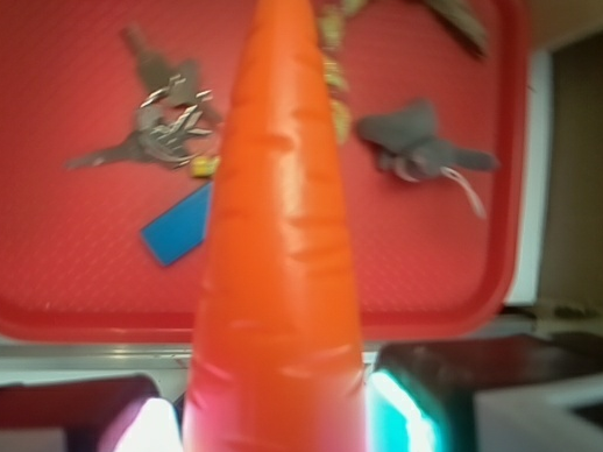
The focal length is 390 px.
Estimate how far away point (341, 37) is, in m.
0.25
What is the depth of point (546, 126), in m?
0.28
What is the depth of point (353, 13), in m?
0.24
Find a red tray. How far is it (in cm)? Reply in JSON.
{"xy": [50, 261], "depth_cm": 24.7}
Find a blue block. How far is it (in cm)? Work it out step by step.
Location: (177, 231)
Opposite edges: (173, 206), (199, 243)
Span in the image = sqrt((199 - 173)**2 + (243 - 206)**2) = 45 px
Real span ~ 2.9 cm
Distance = focal length * real span / span in the image = 390 * 2.9 / 45 = 25.1 cm
